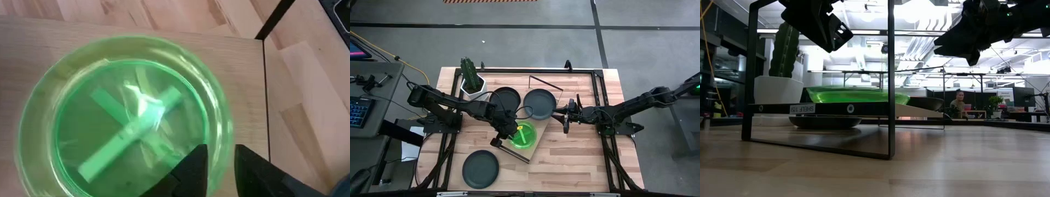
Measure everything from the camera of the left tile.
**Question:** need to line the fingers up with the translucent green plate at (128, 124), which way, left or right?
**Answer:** left

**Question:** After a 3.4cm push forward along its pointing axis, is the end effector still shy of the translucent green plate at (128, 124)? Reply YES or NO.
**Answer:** YES

